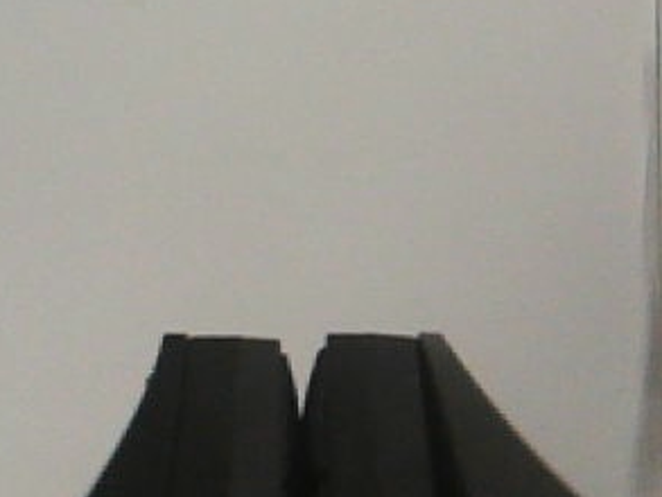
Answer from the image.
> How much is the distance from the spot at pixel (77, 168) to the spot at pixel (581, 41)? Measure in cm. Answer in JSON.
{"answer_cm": 39}
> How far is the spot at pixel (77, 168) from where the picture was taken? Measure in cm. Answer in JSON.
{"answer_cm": 82}
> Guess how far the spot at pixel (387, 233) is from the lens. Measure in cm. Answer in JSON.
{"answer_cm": 84}
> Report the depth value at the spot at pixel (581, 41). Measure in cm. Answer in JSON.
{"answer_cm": 84}
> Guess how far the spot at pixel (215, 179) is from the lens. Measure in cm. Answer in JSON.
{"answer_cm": 83}
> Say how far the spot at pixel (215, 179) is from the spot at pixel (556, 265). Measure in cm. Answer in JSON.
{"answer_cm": 26}
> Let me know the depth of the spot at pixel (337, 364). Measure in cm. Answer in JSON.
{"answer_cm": 11}
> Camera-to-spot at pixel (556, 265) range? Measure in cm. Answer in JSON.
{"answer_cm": 85}
